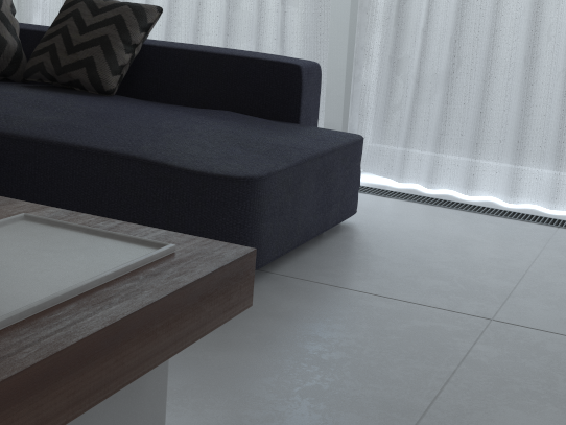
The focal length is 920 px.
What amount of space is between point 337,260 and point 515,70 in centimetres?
122

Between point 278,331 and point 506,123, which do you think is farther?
point 506,123

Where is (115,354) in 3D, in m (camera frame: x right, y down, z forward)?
(-0.21, 0.18, 1.22)

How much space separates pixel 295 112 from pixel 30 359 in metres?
2.12

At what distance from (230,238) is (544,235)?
125 cm

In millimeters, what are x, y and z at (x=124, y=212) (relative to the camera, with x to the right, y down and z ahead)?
(-411, -3, 2462)

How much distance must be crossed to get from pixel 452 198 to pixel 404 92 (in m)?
0.46

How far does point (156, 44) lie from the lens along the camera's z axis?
3321mm

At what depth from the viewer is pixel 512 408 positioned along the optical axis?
1.81m

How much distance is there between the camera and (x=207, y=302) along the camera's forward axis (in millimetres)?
1427

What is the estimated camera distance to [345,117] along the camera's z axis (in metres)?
3.86

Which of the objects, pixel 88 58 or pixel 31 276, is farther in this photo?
pixel 88 58

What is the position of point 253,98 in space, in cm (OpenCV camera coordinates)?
(-10, -39, 318)

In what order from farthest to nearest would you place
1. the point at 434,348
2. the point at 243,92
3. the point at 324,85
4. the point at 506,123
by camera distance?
the point at 324,85 > the point at 506,123 > the point at 243,92 > the point at 434,348

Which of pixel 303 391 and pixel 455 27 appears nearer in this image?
pixel 303 391

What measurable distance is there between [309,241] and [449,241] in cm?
46

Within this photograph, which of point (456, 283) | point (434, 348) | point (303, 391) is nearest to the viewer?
point (303, 391)

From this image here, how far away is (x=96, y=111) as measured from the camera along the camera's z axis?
283 centimetres

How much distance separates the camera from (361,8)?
370cm

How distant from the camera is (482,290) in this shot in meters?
2.48

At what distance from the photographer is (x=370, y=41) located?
11.7 ft

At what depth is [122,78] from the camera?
323 centimetres

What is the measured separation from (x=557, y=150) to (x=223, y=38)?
1.47 metres
